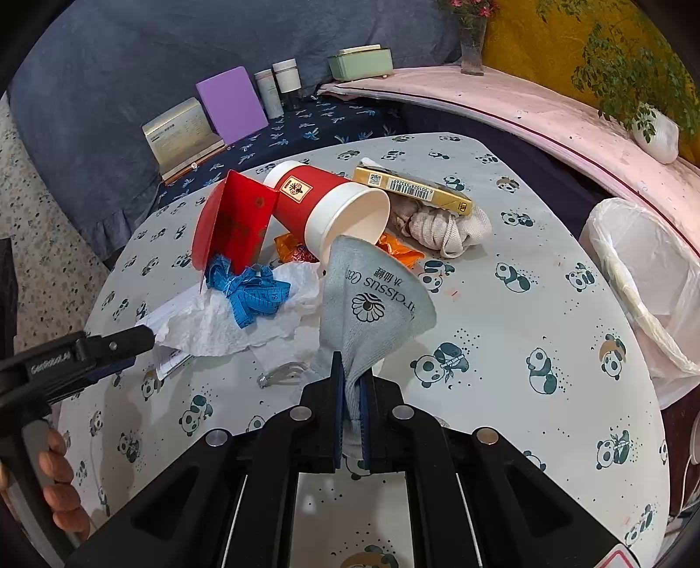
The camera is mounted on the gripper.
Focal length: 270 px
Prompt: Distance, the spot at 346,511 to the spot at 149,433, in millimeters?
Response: About 176 mm.

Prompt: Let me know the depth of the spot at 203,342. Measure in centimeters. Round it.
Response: 18 cm.

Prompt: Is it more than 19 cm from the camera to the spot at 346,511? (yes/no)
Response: no

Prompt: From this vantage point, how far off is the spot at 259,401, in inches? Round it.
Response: I'd say 7 in.

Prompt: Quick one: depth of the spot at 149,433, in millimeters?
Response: Depth: 161 mm.

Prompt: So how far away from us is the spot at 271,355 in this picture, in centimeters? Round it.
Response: Approximately 19 cm.

